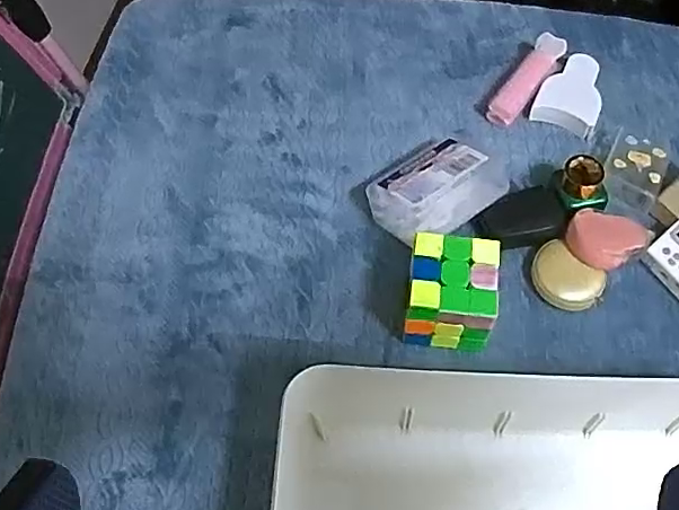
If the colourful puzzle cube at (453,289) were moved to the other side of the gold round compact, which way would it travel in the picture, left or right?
right
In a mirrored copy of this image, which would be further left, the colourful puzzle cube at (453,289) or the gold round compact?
the gold round compact
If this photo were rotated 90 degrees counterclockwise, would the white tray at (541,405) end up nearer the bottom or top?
top
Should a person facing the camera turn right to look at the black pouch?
no
